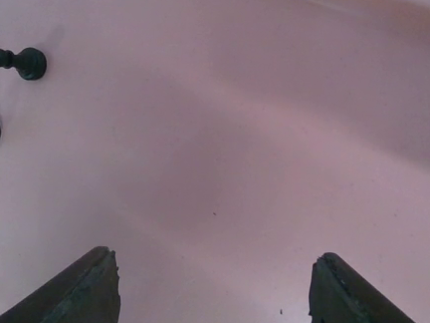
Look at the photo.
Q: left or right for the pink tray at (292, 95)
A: right
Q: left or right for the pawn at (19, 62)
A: left
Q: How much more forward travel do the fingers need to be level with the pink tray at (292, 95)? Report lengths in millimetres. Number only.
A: 63
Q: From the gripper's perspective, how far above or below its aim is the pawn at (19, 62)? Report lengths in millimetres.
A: 24 up
